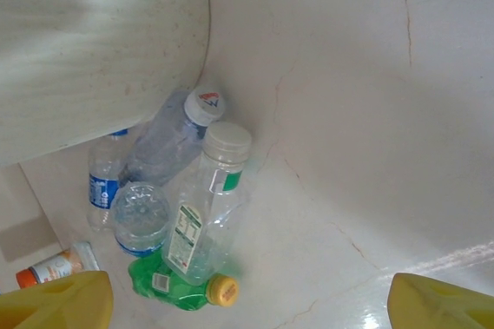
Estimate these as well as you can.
Would the Pocari Sweat bottle near column 169, row 144 mostly fit inside a crop of the image's left half?
A. yes
B. no
A
Cutting the print down the middle and keeping only the left piece, would you still have most of the green bottle near column 155, row 281?
A. no
B. yes
B
